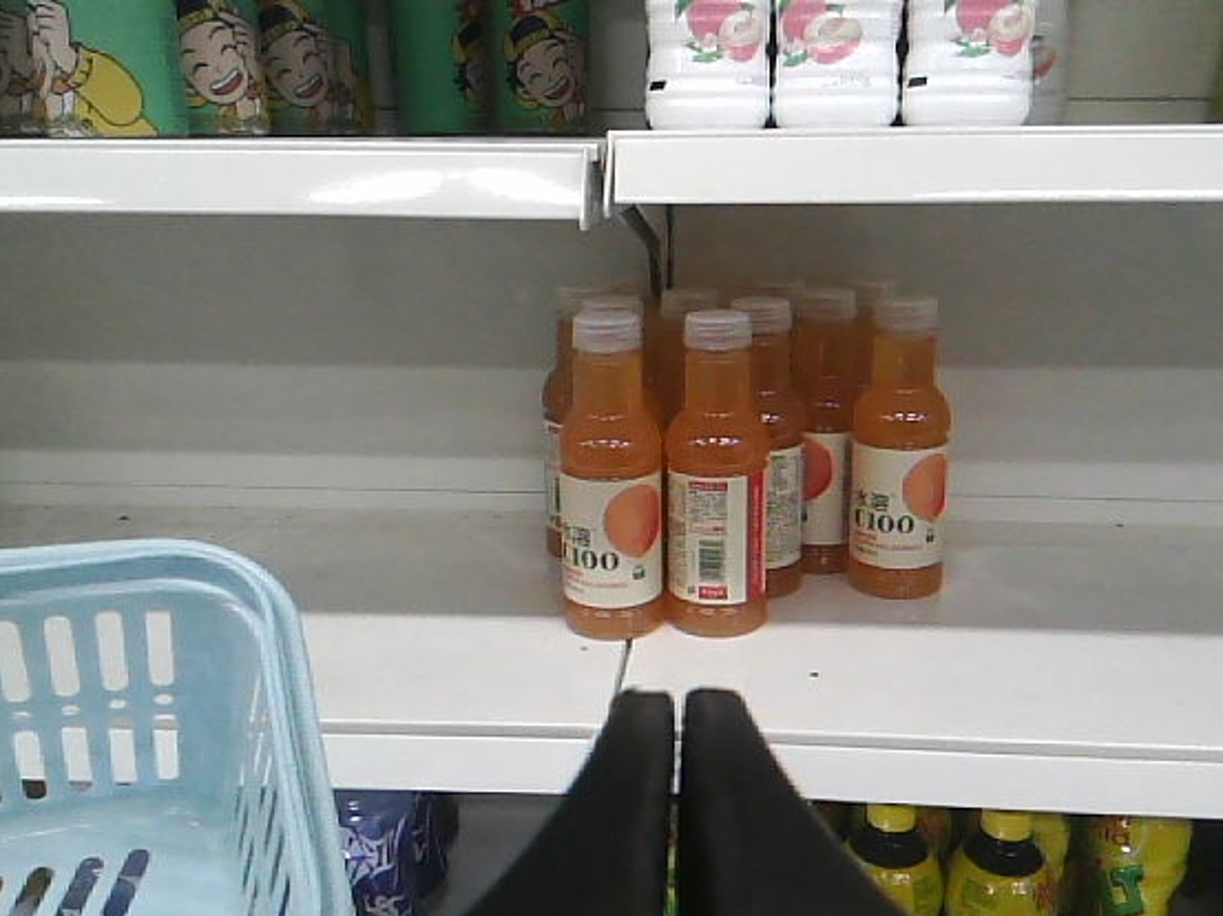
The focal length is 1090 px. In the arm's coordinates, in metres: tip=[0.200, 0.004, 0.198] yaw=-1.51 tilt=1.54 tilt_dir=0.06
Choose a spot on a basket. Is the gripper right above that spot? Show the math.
Basket: pixel (162, 906)
Spot straight below the gripper: below the picture
Gap right in the picture ~ -0.185 m
Gap up in the picture ~ 0.227 m
Picture right, in the arm's axes = (cos(yaw), sin(yaw)) = (cos(-1.51), sin(-1.51)) = (0.061, -0.998)
Picture up, in the arm's axes = (-sin(yaw), cos(yaw)) = (0.998, 0.061)
Move = gap right * picture right + gap up * picture up = -0.185 * (0.061, -0.998) + 0.227 * (0.998, 0.061) = (0.215, 0.198) m
Target = tip + move = (0.200, 0.004) + (0.215, 0.198) = (0.415, 0.202) m
Distance to move = sqrt(0.215**2 + 0.198**2) = 0.292 m
Lined up (within 0.02 m)? 0.292 >= 0.02, so no
